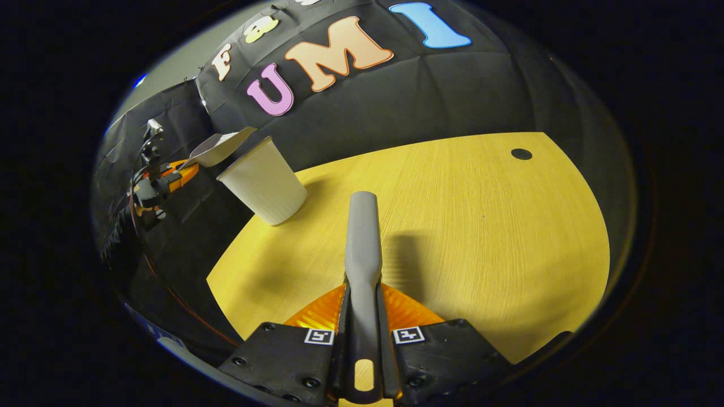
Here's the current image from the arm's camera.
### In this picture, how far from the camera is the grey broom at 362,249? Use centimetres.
14.6 centimetres

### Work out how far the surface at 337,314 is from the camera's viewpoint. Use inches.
3.7 inches

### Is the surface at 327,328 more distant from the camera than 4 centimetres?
Yes

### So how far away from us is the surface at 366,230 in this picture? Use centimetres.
16.2 centimetres

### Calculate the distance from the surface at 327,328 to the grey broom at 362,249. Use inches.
3.1 inches

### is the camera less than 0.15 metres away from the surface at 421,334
Yes

